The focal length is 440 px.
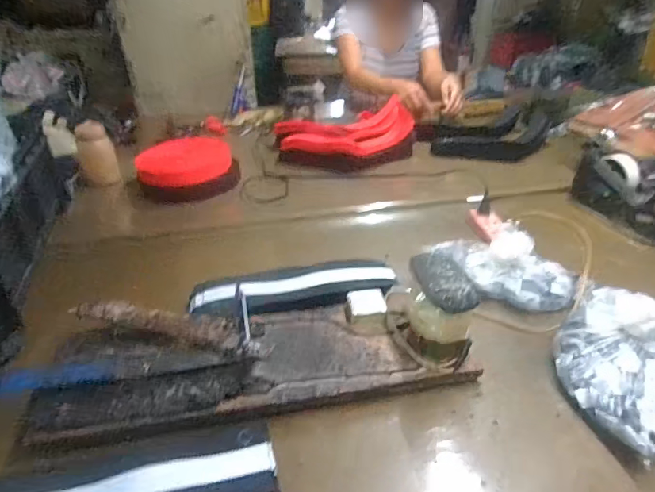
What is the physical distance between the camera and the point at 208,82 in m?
1.630

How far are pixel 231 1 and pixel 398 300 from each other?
54.58 inches

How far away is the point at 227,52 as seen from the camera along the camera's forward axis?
161.8 centimetres

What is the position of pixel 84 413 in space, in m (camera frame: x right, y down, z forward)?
(-0.261, 0.179, 0.469)

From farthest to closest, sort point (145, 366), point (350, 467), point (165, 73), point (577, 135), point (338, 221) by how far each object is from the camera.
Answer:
point (165, 73) > point (577, 135) > point (338, 221) > point (145, 366) > point (350, 467)

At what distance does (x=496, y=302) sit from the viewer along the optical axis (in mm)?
679

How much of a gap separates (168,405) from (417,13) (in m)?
1.981

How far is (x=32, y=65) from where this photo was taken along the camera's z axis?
1898mm

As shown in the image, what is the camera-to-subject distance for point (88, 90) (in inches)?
73.60

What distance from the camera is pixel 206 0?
1526 millimetres

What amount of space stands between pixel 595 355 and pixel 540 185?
0.583m

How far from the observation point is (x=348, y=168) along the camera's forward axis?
47.35 inches

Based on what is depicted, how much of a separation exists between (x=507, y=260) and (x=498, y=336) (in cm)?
12.0

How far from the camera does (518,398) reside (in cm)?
52.1

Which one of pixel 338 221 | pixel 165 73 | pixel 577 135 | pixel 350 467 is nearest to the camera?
pixel 350 467

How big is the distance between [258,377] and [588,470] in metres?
0.362

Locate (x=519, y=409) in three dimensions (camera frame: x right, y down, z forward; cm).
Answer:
(22.3, 19.0, 50.7)

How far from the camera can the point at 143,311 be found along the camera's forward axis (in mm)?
567

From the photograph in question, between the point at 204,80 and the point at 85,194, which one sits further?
the point at 204,80

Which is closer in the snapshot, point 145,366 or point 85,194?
point 145,366

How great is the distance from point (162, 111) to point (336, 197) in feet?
3.001

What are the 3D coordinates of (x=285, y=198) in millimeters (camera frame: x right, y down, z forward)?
(-97, -108, 1011)
